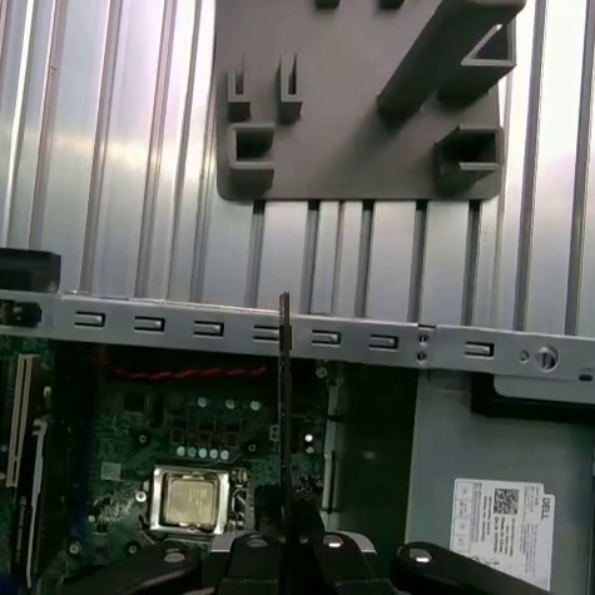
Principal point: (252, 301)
What are the coordinates, in inches, of the processor socket in a camera-centered frame with axes x forward, y left, z up?
[13.1, 1.7, -5.1]
